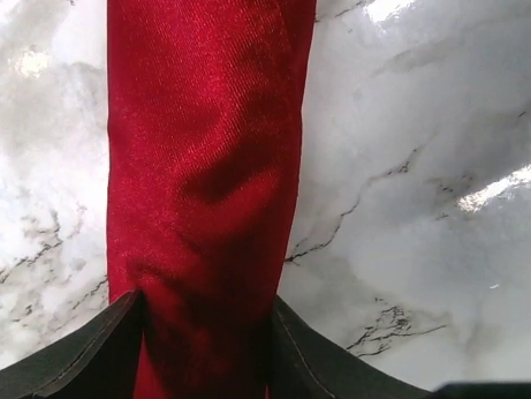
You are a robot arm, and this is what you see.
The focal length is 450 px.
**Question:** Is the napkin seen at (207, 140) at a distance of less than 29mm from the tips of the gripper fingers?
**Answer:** No

